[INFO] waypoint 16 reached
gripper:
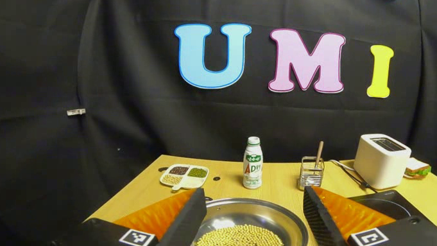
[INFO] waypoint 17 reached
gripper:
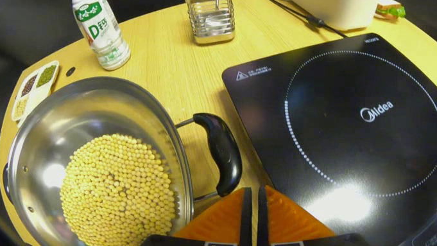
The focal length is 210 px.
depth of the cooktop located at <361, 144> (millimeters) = 151
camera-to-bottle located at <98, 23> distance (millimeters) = 256
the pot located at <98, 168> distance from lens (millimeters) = 222
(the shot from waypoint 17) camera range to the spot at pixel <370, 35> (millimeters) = 218
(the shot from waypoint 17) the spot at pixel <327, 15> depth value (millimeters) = 299
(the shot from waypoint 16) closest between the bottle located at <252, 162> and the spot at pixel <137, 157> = bottle located at <252, 162>
